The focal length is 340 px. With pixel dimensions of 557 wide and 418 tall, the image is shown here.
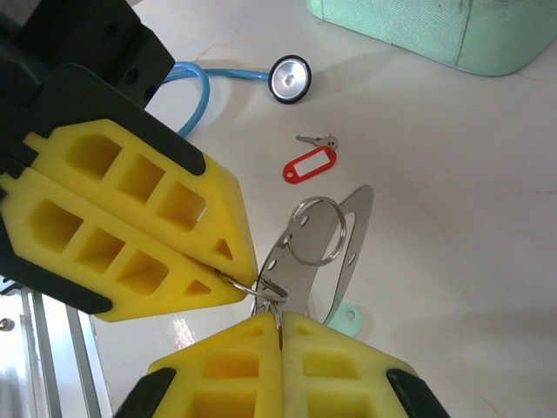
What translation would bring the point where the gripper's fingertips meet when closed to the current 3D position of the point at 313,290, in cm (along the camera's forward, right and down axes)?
(15.5, 2.6, 2.5)

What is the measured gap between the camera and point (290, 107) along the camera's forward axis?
33.7cm

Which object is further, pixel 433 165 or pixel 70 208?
pixel 433 165

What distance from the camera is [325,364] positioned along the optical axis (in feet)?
0.237

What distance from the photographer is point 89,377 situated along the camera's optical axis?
0.261 meters

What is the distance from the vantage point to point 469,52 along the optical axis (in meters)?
0.284

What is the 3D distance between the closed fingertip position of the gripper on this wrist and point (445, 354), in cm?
16.5

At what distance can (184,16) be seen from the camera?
0.462m

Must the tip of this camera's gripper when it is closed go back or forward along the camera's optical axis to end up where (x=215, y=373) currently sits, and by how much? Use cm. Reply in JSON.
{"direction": "back", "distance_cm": 2.4}

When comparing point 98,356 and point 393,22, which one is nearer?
point 98,356

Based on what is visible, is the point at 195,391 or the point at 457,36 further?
the point at 457,36

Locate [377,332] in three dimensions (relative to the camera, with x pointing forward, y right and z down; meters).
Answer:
(0.226, 0.067, 0.082)

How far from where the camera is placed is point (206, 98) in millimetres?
355

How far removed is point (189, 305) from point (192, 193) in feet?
0.097

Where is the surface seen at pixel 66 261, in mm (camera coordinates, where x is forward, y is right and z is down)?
(82, -51, 13)

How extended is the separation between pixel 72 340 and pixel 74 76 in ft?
0.902

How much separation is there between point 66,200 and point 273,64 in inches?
13.20

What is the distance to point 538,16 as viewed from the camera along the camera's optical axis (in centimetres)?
24.8

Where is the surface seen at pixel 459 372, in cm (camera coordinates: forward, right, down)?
(20.4, 11.0, 9.8)

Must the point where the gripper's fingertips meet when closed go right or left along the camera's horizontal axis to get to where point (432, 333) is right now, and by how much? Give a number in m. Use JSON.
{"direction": "right", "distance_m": 0.098}

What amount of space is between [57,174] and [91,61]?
47 mm

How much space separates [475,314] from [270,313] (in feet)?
0.607

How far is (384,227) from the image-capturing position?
0.257 meters

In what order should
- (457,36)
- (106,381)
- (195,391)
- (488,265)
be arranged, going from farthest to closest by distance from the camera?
(457,36) > (106,381) > (488,265) > (195,391)

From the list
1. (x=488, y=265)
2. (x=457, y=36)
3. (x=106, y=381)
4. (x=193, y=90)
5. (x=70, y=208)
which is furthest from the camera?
(x=193, y=90)

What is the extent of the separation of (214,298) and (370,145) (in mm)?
237

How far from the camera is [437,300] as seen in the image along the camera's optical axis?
8.86 inches
